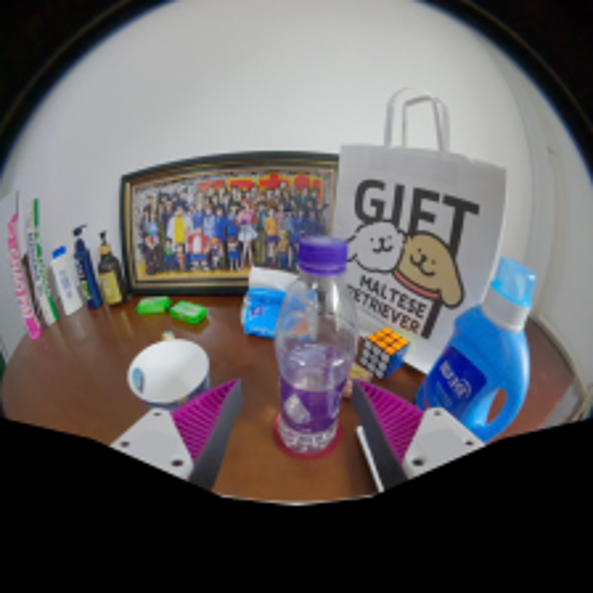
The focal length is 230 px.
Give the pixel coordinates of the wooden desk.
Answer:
(80, 393)

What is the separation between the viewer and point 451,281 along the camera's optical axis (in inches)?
10.61

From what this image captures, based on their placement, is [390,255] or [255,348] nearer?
[390,255]

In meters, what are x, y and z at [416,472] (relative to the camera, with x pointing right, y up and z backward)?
(0.041, -0.061, -0.052)

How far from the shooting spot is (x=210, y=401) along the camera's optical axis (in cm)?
11.4

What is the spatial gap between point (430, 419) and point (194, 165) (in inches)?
23.59

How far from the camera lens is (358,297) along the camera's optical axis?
16.42 inches

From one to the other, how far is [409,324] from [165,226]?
0.581m

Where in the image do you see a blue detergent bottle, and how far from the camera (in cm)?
[488,358], 15.9 cm

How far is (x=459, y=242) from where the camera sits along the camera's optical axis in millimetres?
245

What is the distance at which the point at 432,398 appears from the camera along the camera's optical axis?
0.240 metres

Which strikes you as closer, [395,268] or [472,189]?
[472,189]

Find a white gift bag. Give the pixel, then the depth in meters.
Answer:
(416, 244), 0.303 meters

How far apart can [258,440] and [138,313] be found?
427 millimetres

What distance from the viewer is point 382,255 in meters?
0.359

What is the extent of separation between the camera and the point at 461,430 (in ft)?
0.218

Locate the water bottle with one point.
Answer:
[313, 350]

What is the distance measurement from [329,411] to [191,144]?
639mm

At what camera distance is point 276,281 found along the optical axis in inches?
15.78

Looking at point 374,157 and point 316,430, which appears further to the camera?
point 374,157

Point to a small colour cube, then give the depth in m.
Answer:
[390, 345], 0.330 m

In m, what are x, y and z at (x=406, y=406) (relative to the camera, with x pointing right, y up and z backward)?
(0.058, -0.059, -0.103)
